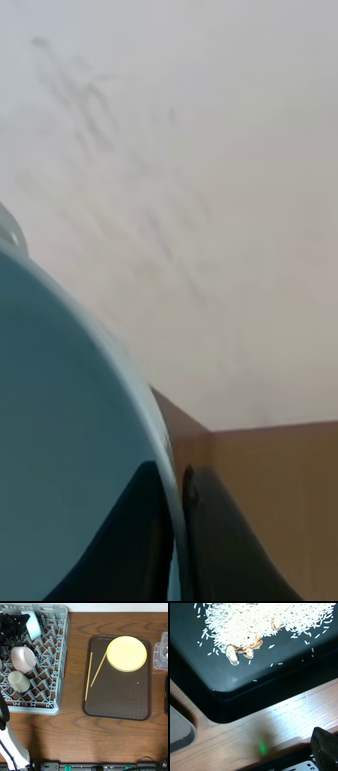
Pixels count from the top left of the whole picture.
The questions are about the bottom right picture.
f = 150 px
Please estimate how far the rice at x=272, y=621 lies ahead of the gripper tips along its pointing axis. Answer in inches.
About 5 inches.
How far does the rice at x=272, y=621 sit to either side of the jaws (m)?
Right: 0.05 metres.
